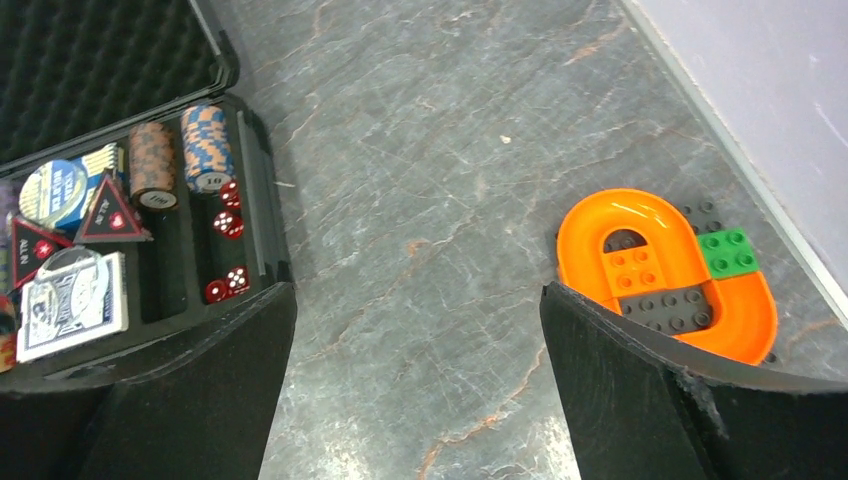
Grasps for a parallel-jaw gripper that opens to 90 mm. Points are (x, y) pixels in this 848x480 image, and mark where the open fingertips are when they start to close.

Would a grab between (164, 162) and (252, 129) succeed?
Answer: No

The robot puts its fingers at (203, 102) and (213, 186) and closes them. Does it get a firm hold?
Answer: Yes

